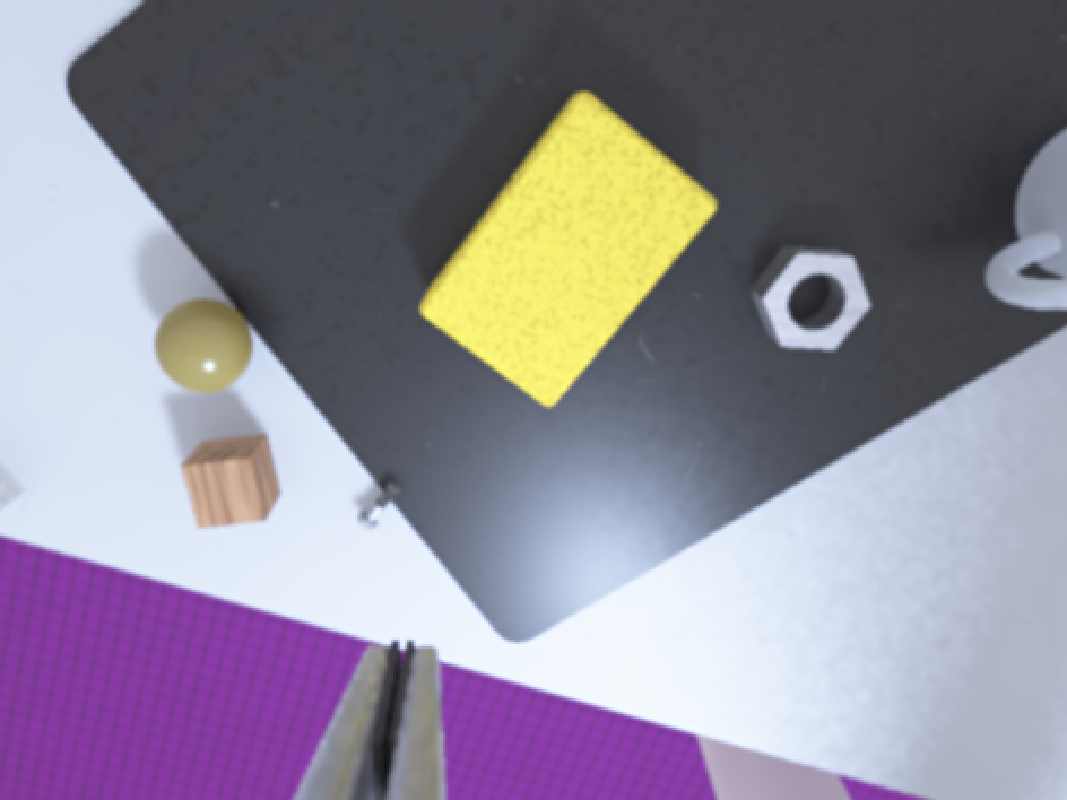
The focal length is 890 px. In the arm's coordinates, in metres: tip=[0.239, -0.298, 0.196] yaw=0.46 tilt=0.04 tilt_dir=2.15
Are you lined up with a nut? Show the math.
Nut: pixel (833, 310)
Going straight down, the gripper lands at: (473, 288)
Offset right in the image ≈ 0.151 m
Offset up in the image ≈ -0.012 m
Image right, in the arm's axes = (cos(yaw), sin(yaw)) = (cos(0.46), sin(0.46)) = (0.896, 0.444)
Image up, in the arm's axes = (-sin(yaw), cos(yaw)) = (-0.444, 0.896)
Move = offset right · image right + offset up · image up = 0.151 · (0.896, 0.444) + (-0.012) · (-0.444, 0.896) = (0.141, 0.056) m
New position = tip + move = (0.239, -0.298) + (0.141, 0.056) = (0.380, -0.242) m
Length of the move = √(0.141² + 0.056²) = 0.152 m
Lined up (within 0.02 m)? 0.152 ≥ 0.02, so no
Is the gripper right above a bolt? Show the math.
Bolt: pixel (376, 507)
Going straight down, the gripper lands at: (473, 288)
Offset right in the image ≈ -0.047 m
Offset up in the image ≈ -0.108 m
Image right, in the arm's axes = (cos(yaw), sin(yaw)) = (cos(0.46), sin(0.46)) = (0.896, 0.444)
Image up, in the arm's axes = (-sin(yaw), cos(yaw)) = (-0.444, 0.896)
Move = offset right · image right + offset up · image up = -0.047 · (0.896, 0.444) + (-0.108) · (-0.444, 0.896) = (0.006, -0.118) m
New position = tip + move = (0.239, -0.298) + (0.006, -0.118) = (0.245, -0.416) m
Length of the move = √(0.006² + (-0.118)²) = 0.118 m
Lined up (within 0.02 m)? 0.118 ≥ 0.02, so no
